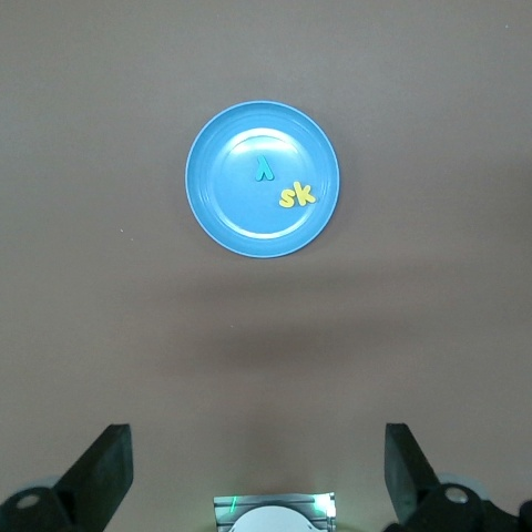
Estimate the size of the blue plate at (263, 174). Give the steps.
Physical span ≈ 19.7 cm
Opposite edges: (262, 101), (262, 257)
Span in pixels = 257 − 101 = 156 px
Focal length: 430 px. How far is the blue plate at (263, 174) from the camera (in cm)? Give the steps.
Distance from the camera = focal length × physical span / span in pixels = 430 × 19.7 / 156 = 54.3 cm
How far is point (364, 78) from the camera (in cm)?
54.1
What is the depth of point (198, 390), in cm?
63.4
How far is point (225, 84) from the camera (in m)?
0.543
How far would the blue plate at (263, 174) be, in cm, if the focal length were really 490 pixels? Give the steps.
Distance from the camera = focal length × physical span / span in pixels = 490 × 19.7 / 156 = 61.9 cm
